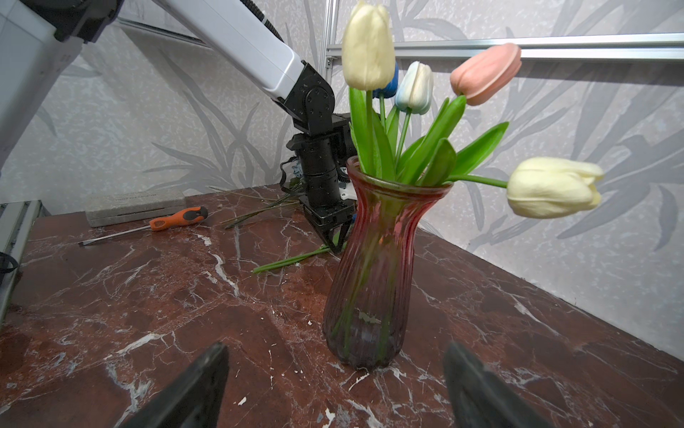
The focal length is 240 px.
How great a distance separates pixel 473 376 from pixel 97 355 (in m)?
0.364

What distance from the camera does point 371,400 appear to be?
25.5 cm

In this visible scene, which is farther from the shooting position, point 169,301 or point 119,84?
point 119,84

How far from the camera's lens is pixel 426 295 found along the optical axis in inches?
16.15

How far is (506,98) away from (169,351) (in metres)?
0.697

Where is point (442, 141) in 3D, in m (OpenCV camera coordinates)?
(0.066, -0.042, 0.146)

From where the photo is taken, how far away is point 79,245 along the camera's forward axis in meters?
0.407

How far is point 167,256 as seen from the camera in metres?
0.410

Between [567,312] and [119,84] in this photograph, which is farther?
[119,84]

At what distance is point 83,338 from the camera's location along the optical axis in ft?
0.895

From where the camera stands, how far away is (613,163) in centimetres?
40.8

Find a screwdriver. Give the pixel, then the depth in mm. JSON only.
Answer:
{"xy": [177, 218], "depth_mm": 479}

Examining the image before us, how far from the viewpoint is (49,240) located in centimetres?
40.7

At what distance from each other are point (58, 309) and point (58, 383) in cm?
11.3

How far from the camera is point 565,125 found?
1.448 ft

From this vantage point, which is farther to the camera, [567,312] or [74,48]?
[567,312]

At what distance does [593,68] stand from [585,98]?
0.144 feet

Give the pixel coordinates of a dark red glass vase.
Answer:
(373, 277)

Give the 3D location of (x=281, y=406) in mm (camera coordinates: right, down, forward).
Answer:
(-52, 179, 240)
